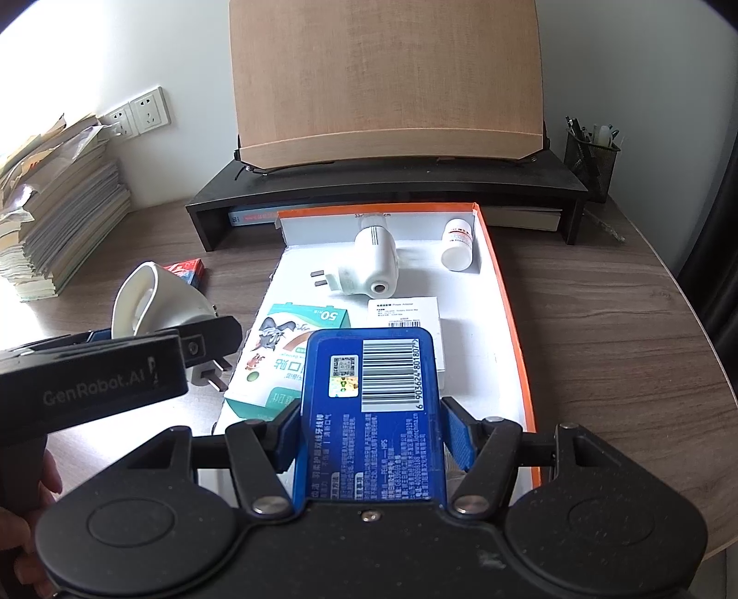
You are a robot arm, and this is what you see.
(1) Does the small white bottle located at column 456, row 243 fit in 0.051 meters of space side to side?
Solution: yes
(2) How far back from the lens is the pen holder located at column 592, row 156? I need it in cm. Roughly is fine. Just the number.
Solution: 39
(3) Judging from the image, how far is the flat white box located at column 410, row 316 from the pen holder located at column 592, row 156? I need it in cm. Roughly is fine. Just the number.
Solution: 40
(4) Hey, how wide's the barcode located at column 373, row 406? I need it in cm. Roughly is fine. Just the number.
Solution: 2
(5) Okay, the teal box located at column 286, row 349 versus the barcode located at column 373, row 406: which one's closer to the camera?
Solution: barcode
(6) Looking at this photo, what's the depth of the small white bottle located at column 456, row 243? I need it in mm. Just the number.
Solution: 323
